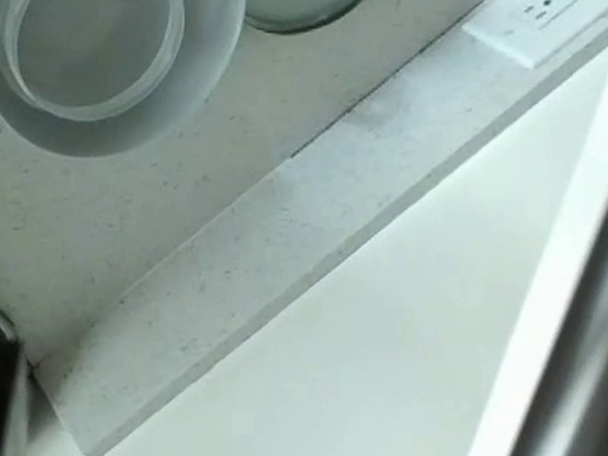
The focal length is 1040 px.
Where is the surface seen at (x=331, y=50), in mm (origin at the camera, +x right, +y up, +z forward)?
(18, 134, 812)

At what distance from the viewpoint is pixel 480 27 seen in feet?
2.818

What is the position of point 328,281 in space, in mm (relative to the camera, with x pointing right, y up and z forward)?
(16, -40, 786)

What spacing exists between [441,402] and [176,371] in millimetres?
192

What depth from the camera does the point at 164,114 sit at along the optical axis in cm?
66.5

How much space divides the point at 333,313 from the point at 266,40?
20.4cm

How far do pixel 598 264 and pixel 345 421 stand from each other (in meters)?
0.593

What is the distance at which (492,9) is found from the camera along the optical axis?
2.838ft

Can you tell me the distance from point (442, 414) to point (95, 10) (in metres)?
0.340

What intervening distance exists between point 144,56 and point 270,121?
0.187m

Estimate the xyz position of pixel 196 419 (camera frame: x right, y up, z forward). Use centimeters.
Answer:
(-7.8, -14.0, 75.5)

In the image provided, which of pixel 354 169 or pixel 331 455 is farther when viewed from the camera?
pixel 354 169

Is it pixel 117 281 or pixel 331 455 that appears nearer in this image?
pixel 331 455

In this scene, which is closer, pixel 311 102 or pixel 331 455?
pixel 331 455

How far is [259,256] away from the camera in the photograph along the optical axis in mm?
805

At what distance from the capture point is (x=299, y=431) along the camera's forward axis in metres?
0.725

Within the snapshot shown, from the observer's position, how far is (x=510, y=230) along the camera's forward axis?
0.766 metres

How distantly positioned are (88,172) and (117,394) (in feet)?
0.559

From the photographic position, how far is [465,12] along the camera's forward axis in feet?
2.852

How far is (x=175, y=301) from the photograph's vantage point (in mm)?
803

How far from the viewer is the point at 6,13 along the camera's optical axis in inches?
22.22
